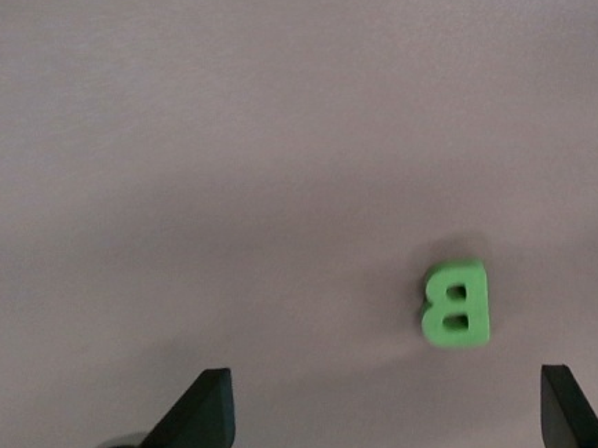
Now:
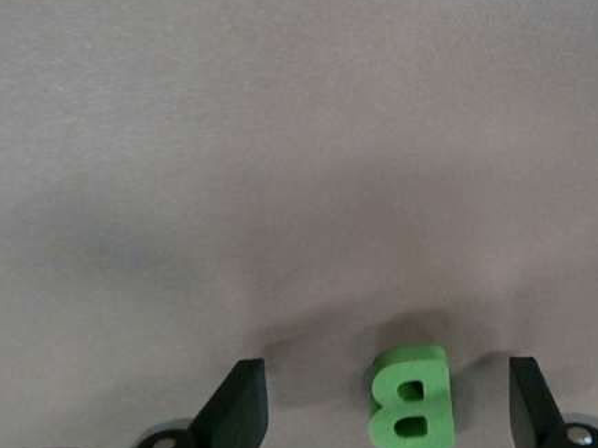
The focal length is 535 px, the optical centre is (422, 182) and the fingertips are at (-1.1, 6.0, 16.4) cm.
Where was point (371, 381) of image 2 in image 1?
[425, 282]
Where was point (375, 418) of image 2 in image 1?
[427, 314]
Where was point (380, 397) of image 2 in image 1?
[432, 297]
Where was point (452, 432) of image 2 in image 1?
[488, 328]
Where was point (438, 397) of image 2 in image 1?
[478, 299]
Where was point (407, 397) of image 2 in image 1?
[453, 297]
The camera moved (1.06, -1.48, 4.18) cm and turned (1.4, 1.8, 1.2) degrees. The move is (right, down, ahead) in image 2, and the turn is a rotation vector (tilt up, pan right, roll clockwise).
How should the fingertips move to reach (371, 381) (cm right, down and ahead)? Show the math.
Match in image 1: (425, 282)
Lens distortion: small
Without the rotation = (425, 282) rotated by (-1.4, -1.8, -1.2) degrees = (410, 296)
Shift in y = 296 - 381 = -85 px
Pixels from centre = 296 - 182 = 114 px
Depth = (focal length × move down - pixels from centre × move ahead) / shift = (535 × (-1.48) - 114 × 4.18) / (-85) = (-791.8 - 476.52) / (-85) = -1268.32 / (-85) = 14.9 cm
Right of the camera = (x - centre x) × depth / focal length = (371 - 422) × 14.9 / 535 = -1.4 cm
Down from the camera = (y - centre y) × depth / focal length = (381 - 182) × 14.9 / 535 = 5.5 cm
From the fingertips = (right, down, depth) - fingertips = (-1.4, 5.5, 14.9) - (-1.1, 6.0, 16.4) = (-0.3, -0.5, -1.5) cm
If I closed now, would that point be between the fingertips? yes
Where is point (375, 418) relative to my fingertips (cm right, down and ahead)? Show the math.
Match in image 1: (427, 314)
Lens distortion: small
Without the rotation = (427, 314) rotated by (-1.4, -1.8, -1.2) degrees = (413, 328)
Shift in y = 328 - 418 = -90 px
Pixels from centre = 328 - 182 = 146 px
Depth = (focal length × move down - pixels from centre × move ahead) / shift = (535 × (-1.48) - 146 × 4.18) / (-90) = (-791.8 - 610.28) / (-90) = -1402.08 / (-90) = 15.6 cm
Right of the camera = (x - centre x) × depth / focal length = (375 - 422) × 15.6 / 535 = -1.4 cm
Down from the camera = (y - centre y) × depth / focal length = (418 - 182) × 15.6 / 535 = 6.9 cm
From the fingertips = (right, down, depth) - fingertips = (-1.4, 6.9, 15.6) - (-1.1, 6.0, 16.4) = (-0.3, 0.9, -0.8) cm
If I closed now, would that point be between the fingertips? yes
